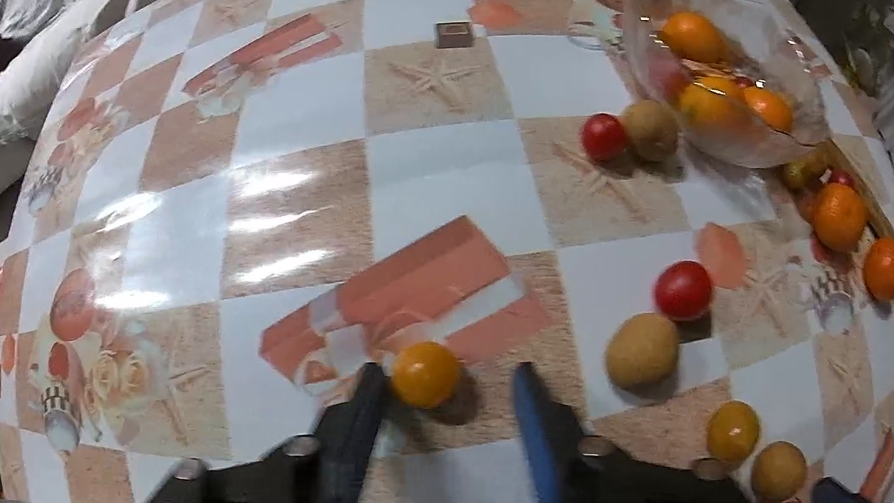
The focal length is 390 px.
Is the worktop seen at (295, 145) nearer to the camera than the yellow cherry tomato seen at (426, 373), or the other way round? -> the yellow cherry tomato
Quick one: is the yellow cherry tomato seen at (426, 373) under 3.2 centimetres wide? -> yes
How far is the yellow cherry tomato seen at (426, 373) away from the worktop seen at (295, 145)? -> 11.6 centimetres
